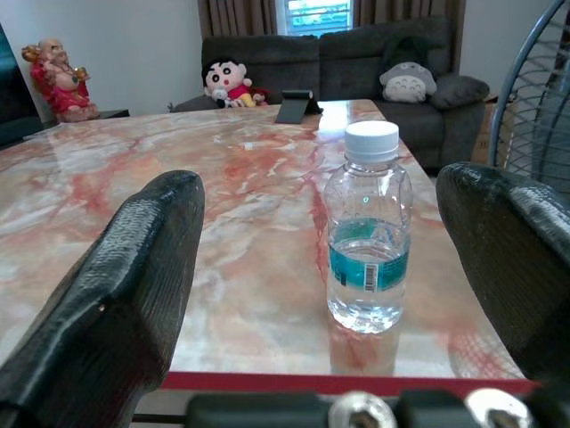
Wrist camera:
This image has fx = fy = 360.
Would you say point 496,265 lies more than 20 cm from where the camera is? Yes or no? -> No.
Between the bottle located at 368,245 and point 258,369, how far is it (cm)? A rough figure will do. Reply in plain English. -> A string stretched from point 258,369 to the bottle located at 368,245 would measure 10 cm.
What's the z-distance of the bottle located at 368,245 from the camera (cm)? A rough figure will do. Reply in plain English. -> The z-distance from the camera to the bottle located at 368,245 is 21 cm.
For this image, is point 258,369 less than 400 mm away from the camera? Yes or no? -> Yes.
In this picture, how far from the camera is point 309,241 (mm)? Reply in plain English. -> In camera coordinates, point 309,241 has a depth of 350 mm.
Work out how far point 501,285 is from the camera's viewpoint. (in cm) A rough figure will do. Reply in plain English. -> In this image, the depth of point 501,285 is roughly 7 cm.
